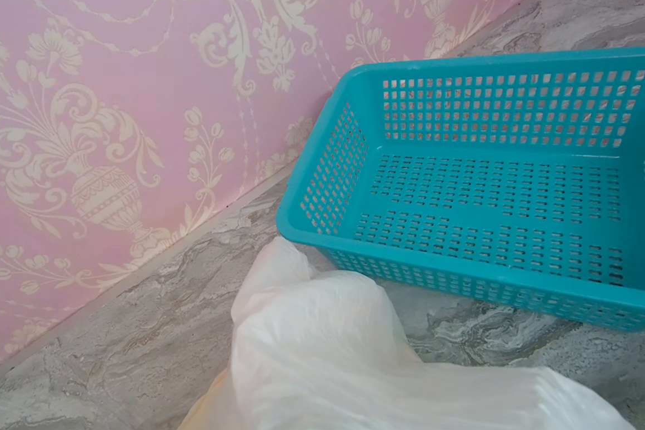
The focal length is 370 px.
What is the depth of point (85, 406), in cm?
45.8
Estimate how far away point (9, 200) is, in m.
0.447
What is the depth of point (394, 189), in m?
0.494
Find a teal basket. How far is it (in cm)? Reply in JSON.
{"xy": [567, 186], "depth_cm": 42.5}
